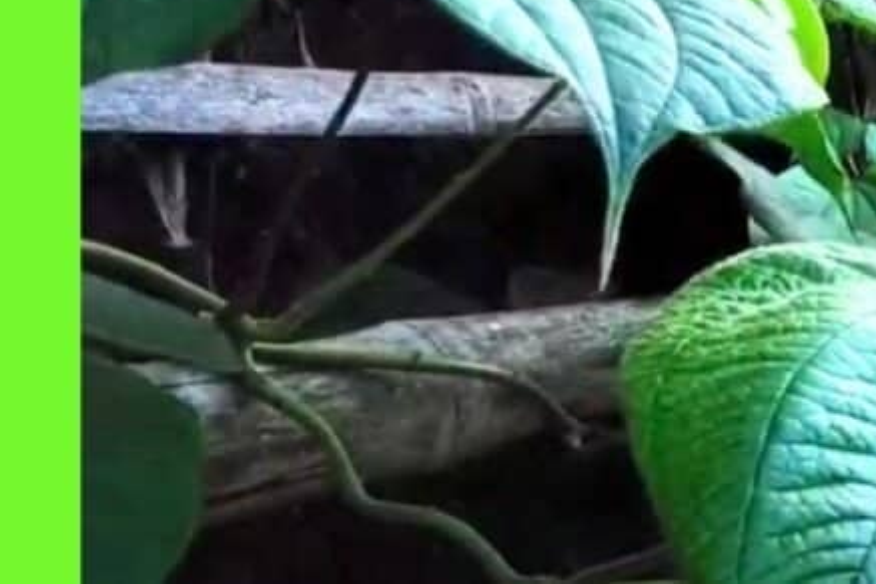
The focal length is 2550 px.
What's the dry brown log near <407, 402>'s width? 5.5 cm.
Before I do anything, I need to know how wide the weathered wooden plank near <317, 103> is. 2.6 cm.
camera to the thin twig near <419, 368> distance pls 91.5 cm.
